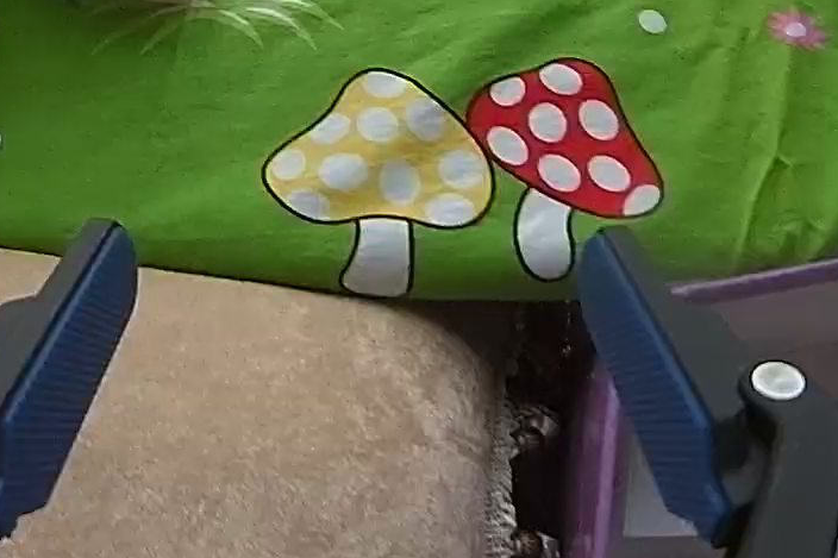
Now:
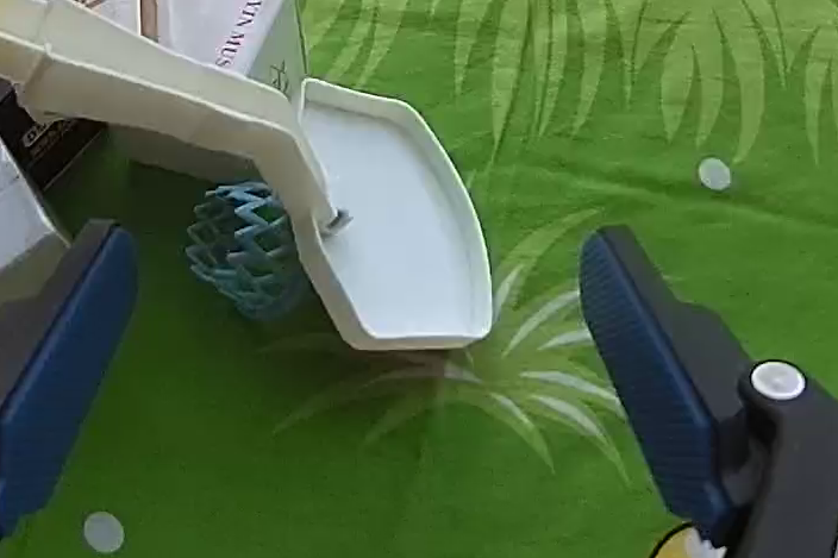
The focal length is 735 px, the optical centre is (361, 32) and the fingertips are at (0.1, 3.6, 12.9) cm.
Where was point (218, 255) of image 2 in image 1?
out of view
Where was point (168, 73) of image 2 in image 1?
out of view
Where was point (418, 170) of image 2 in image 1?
out of view
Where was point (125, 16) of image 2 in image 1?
out of view
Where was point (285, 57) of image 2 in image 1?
out of view
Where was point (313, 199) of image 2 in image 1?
out of view
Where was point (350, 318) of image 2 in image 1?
out of view
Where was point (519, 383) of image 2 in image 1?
[239, 3]
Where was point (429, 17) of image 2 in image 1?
out of view
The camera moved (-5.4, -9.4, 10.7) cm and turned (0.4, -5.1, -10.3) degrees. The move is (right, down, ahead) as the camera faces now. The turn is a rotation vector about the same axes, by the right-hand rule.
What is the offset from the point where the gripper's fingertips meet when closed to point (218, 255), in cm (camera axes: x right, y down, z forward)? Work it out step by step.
In image 1: out of view, so can't triangulate
Depth ≈ 15.2 cm
Right of the camera ≈ -3.1 cm
Down from the camera ≈ 4.8 cm
From the fingertips = (right, down, depth) − fingertips = (-3.1, 4.8, 15.2) − (0.1, 3.6, 12.9) = (-3.2, 1.2, 2.3) cm
Would the fingertips close on that exact spot? no
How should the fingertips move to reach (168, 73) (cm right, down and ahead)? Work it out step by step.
In image 1: out of view, so can't triangulate
Depth ≈ 11.5 cm
Right of the camera = (x − centre x) × depth ÷ focal length = (168 − 361) × 11.5 ÷ 735 = -3.0 cm
Down from the camera = (y − centre y) × depth ÷ focal length = (73 − 32) × 11.5 ÷ 735 = 0.6 cm
From the fingertips = (right, down, depth) − fingertips = (-3.0, 0.6, 11.5) − (0.1, 3.6, 12.9) = (-3.1, -3.0, -1.4) cm
Would the fingertips close on that exact spot? no
